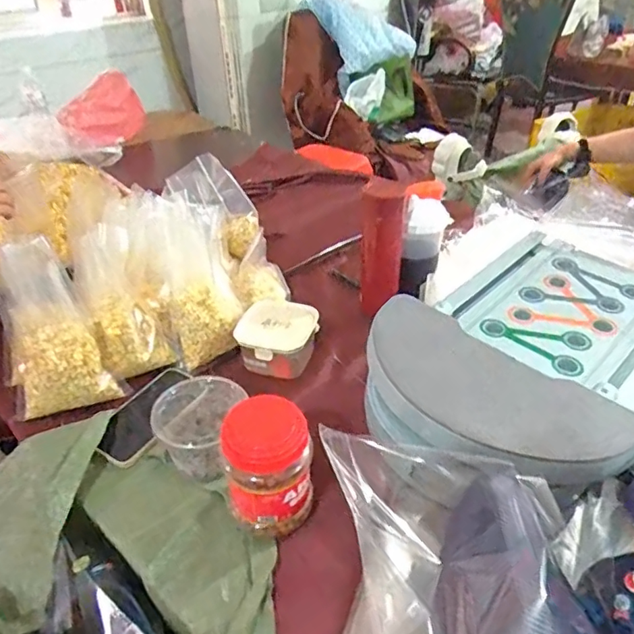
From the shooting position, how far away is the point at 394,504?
1.813 feet

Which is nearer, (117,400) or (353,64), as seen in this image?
(117,400)

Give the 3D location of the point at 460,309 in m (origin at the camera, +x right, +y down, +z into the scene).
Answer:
(0.209, -0.011, 0.771)

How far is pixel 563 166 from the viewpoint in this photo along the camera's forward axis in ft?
4.398

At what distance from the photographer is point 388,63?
1987mm

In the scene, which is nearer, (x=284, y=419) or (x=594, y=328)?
(x=284, y=419)

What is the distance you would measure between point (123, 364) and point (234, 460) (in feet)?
0.973

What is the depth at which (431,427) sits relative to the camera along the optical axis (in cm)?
57.0

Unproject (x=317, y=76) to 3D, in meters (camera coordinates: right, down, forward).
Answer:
(0.001, -0.894, 1.974)

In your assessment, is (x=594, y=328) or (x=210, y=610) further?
(x=594, y=328)

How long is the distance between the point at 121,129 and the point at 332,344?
105.4cm

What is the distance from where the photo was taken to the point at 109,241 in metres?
0.788

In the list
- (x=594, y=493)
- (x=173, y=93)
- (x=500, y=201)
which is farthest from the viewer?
(x=173, y=93)

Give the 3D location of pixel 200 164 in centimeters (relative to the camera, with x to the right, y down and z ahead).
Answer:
(-20.7, -27.1, 94.3)

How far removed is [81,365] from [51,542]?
0.208m

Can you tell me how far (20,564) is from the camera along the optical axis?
611mm

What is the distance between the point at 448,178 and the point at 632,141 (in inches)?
17.49

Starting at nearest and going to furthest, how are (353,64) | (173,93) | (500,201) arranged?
(500,201), (353,64), (173,93)

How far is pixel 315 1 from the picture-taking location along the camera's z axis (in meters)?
2.000

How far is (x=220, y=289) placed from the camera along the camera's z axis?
2.588 feet

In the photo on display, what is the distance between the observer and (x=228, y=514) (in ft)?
1.927

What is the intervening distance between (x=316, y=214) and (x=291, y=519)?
70.0 centimetres

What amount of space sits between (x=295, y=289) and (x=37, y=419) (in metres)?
0.447
